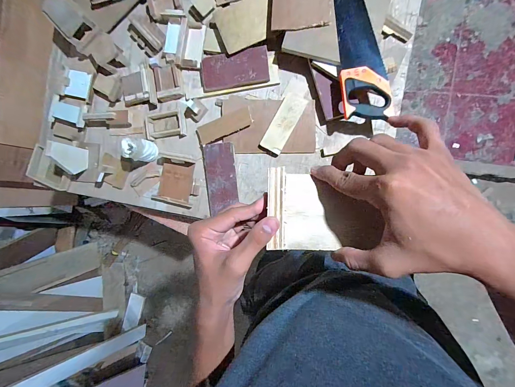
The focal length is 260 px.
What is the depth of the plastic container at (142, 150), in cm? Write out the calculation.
Edge pixels: (121, 147), (158, 152)
True size ≈ 11.2 cm
Size in the image = √((158 - 121)² + (152 - 147)²) = 37 px
Depth = focal length · true size / size in the image = 260 · 11.2 / 37 = 78.7 cm
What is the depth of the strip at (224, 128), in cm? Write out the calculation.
Edge pixels: (198, 138), (251, 114)
True size ≈ 16.9 cm
Size in the image = √((251 - 198)² + (138 - 114)²) = 58 px
Depth = focal length · true size / size in the image = 260 · 16.9 / 58 = 75.8 cm
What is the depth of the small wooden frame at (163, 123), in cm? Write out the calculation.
Edge pixels: (145, 127), (185, 122)
True size ≈ 12.4 cm
Size in the image = √((185 - 145)² + (127 - 122)²) = 40 px
Depth = focal length · true size / size in the image = 260 · 12.4 / 40 = 80.6 cm
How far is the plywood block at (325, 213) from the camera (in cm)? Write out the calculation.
Edge pixels: (266, 214), (380, 214)
True size ≈ 11.9 cm
Size in the image = 380 - 266 = 114 px
Depth = focal length · true size / size in the image = 260 · 11.9 / 114 = 27.1 cm
